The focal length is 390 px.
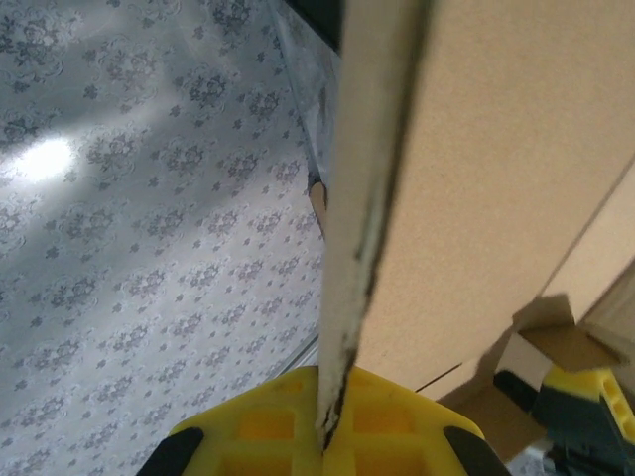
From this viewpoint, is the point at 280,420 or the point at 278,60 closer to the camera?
the point at 280,420

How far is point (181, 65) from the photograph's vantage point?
0.417 metres

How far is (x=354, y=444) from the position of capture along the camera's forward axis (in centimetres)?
6.2

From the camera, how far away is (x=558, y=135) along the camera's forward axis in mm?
156

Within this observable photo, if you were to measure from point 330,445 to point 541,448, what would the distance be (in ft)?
0.939

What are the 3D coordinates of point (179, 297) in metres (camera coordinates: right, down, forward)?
(-0.203, 0.085, 0.561)

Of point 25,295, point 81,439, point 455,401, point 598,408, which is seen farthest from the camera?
point 81,439

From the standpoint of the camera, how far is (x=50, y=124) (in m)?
0.358

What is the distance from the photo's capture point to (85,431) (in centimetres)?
54.9

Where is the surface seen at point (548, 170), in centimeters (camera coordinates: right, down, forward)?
(9.9, -3.0, 16.6)

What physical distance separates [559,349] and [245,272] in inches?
18.62

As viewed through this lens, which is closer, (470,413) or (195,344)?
(470,413)

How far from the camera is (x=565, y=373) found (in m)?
0.250

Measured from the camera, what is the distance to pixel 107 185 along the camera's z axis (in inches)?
16.50

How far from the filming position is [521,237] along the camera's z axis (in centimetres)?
18.8

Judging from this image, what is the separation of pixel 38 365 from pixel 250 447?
52.4 centimetres

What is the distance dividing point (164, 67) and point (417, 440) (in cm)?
44.3
